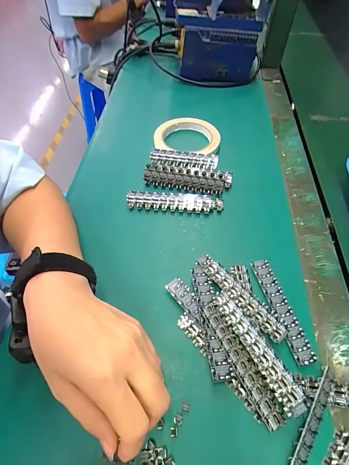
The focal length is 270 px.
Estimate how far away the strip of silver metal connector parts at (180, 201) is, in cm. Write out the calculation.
Endpoints: (126, 200), (223, 205)
Real size ≈ 12.8 cm
Apparent size = √((223 - 126)² + (205 - 200)²) = 97 px
Depth = focal length · real size / apparent size = 270 · 12.8 / 97 = 35.6 cm
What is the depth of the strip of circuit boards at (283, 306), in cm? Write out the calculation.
Endpoints: (257, 261), (309, 364)
Real size ≈ 11.7 cm
Apparent size = √((309 - 257)² + (364 - 261)²) = 115 px
Depth = focal length · real size / apparent size = 270 · 11.7 / 115 = 27.5 cm
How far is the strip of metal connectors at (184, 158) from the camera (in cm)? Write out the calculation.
Endpoints: (149, 156), (217, 163)
Real size ≈ 10.1 cm
Apparent size = √((217 - 149)² + (163 - 156)²) = 68 px
Depth = focal length · real size / apparent size = 270 · 10.1 / 68 = 40.1 cm
